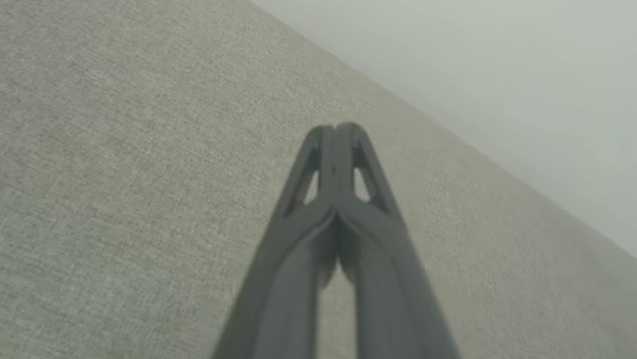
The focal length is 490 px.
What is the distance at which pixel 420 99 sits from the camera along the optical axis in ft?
2.171

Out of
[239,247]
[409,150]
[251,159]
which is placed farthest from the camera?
[409,150]

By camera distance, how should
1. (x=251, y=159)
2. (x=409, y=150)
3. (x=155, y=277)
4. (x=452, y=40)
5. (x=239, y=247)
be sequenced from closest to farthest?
(x=155, y=277) → (x=239, y=247) → (x=251, y=159) → (x=409, y=150) → (x=452, y=40)

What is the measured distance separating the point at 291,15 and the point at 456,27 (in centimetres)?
21.0

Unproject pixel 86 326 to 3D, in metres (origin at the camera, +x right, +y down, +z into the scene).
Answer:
(-0.078, 0.049, 0.178)

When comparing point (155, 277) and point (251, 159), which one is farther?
point (251, 159)

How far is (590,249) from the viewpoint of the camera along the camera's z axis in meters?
0.477

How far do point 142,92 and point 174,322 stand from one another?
0.393ft

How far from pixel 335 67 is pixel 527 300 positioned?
0.764 feet

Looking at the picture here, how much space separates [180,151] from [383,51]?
16.92 inches

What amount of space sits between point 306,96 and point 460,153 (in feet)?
0.580

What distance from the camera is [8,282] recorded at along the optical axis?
0.172m

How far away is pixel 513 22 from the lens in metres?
0.574

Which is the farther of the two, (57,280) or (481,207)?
(481,207)

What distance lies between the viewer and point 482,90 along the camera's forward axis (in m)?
0.647

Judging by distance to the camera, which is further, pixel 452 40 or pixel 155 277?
pixel 452 40

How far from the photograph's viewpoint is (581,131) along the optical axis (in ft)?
2.247

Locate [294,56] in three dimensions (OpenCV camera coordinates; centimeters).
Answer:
(-1.9, -9.8, 37.7)

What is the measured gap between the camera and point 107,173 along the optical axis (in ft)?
0.707

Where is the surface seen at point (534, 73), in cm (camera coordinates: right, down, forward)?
(29.5, -14.3, 62.3)

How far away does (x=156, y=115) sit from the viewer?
0.819ft

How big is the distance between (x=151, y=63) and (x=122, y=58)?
0.050ft

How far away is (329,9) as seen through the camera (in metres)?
0.580
